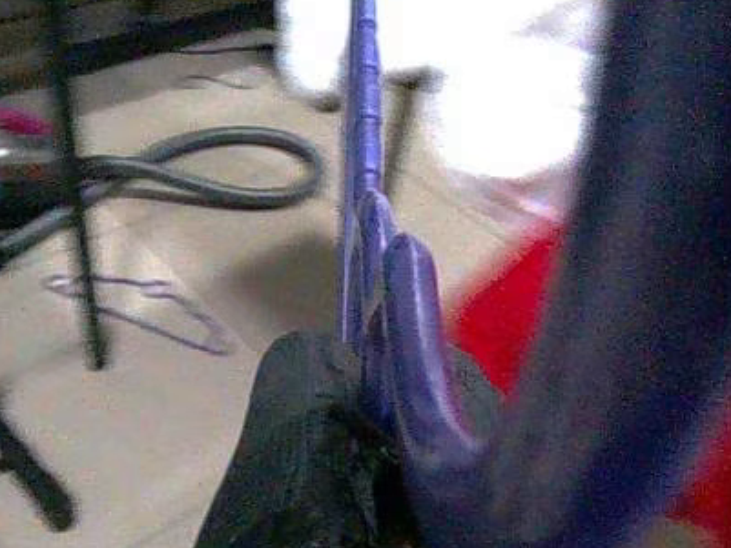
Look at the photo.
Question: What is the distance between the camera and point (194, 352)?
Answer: 104.7 cm.

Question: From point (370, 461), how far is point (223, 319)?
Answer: 110.6 cm.

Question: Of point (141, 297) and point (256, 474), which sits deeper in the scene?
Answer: Point (141, 297).

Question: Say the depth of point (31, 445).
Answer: 90.0 cm.

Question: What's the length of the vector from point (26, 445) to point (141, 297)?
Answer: 33.3 cm.

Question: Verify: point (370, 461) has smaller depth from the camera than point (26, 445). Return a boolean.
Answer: True

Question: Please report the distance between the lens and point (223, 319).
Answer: 114.8 cm.

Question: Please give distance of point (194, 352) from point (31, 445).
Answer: 25.0 cm.

